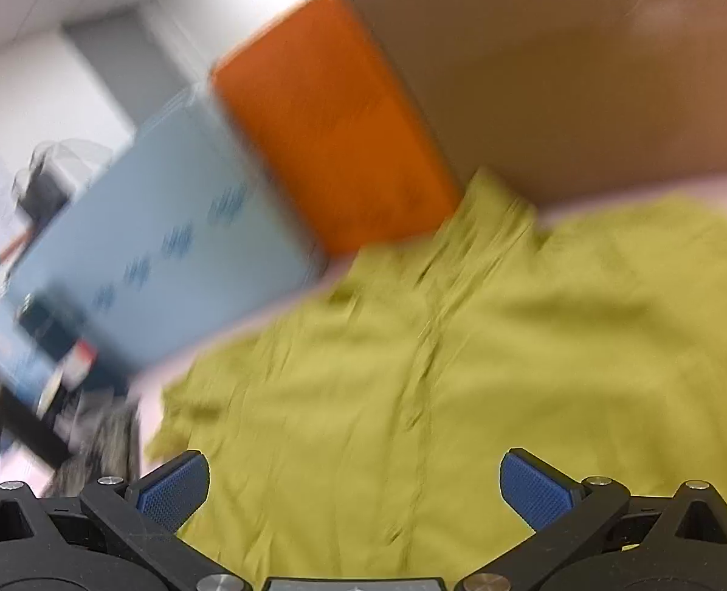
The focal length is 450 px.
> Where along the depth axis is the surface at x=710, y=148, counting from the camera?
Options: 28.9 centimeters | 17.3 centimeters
28.9 centimeters
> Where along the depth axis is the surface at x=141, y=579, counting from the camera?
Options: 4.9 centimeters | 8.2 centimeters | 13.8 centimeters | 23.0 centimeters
4.9 centimeters
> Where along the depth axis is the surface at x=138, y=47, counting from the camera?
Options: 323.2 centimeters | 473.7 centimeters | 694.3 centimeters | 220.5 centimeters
323.2 centimeters
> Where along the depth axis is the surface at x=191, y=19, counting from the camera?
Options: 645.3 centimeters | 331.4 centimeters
331.4 centimeters
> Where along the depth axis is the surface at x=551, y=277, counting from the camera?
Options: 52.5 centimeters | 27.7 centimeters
27.7 centimeters
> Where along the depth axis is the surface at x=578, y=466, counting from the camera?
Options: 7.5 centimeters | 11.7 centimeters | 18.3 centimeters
18.3 centimeters
